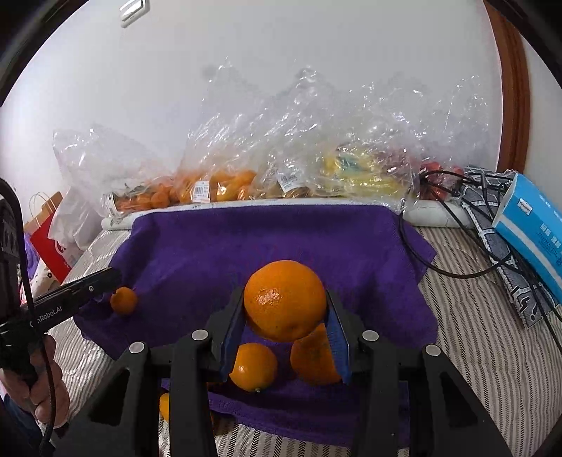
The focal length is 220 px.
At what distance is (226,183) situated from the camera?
12.98 inches

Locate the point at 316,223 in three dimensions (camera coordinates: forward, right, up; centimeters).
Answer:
(23.6, 3.4, 1.7)

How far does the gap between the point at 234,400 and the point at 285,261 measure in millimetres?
88

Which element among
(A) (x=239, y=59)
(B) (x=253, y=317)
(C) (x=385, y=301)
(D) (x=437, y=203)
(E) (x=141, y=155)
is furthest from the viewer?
(E) (x=141, y=155)

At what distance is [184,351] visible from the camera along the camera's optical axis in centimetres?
6.4

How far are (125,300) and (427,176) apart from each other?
38.1 cm

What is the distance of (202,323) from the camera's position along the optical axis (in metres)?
0.175

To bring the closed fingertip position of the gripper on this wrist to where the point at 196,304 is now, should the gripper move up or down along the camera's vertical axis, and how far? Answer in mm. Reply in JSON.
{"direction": "down", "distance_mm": 27}

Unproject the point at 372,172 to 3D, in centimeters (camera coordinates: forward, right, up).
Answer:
(22.7, 10.1, 7.7)

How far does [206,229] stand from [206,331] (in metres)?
0.213

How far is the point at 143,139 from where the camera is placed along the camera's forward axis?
13.23 inches

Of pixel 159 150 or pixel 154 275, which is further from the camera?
pixel 159 150

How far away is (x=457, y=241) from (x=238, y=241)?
0.885 ft

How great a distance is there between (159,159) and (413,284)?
45.9 cm

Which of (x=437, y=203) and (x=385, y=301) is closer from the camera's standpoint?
(x=385, y=301)

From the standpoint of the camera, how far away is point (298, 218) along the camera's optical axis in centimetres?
24.1

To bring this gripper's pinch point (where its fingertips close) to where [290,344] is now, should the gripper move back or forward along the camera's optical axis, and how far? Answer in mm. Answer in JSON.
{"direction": "forward", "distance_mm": 20}

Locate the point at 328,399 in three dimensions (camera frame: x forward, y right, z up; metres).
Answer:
(0.109, 0.028, -0.103)

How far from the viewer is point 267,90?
0.302 meters

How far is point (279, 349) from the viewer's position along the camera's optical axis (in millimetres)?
148

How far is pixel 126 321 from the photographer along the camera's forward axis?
0.180 m

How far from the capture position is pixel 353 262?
0.651ft

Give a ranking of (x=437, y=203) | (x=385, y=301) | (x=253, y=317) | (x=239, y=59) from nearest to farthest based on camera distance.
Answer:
(x=253, y=317), (x=385, y=301), (x=437, y=203), (x=239, y=59)

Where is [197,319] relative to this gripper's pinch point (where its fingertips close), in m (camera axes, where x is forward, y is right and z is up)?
(0.050, -0.083, -0.038)

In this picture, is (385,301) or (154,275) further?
(154,275)

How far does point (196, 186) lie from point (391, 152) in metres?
0.314

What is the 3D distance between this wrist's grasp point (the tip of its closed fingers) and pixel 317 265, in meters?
0.085
